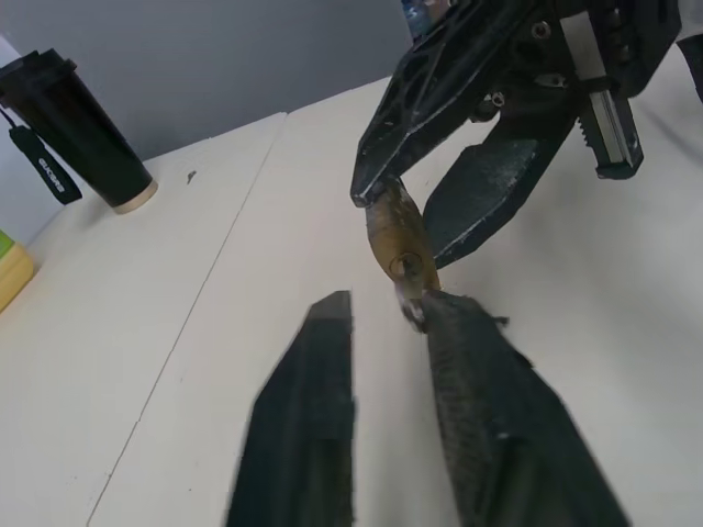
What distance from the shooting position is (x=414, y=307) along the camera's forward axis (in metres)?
0.101

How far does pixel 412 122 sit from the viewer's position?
0.336 feet

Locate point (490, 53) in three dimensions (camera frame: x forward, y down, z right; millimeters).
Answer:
(109, -54, 35)

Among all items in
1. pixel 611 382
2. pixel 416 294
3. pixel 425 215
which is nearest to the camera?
pixel 416 294

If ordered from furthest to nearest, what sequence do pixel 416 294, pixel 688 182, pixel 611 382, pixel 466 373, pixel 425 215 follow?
pixel 688 182 > pixel 611 382 > pixel 425 215 > pixel 416 294 > pixel 466 373

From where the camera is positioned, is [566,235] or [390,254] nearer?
[390,254]

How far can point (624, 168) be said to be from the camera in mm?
138

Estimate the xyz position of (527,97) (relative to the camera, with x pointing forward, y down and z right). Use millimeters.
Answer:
(132, -52, 54)

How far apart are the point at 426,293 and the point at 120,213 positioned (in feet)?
1.790

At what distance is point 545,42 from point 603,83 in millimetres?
21

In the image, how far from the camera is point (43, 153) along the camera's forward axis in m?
0.486

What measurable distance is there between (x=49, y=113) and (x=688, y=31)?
529mm

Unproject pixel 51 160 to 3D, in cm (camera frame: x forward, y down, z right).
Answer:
(49.3, -12.3, -34.8)

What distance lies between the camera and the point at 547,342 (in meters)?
0.201

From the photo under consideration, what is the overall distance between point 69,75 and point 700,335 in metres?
0.569

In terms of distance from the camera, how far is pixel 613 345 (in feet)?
0.614

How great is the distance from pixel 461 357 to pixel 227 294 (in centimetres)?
28.4

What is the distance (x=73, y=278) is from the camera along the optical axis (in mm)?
477

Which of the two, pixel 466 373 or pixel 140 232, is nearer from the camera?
pixel 466 373

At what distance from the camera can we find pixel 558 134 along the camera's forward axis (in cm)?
12.6

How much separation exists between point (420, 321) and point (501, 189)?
4.8cm

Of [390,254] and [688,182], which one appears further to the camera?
[688,182]

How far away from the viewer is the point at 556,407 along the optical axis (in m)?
0.066
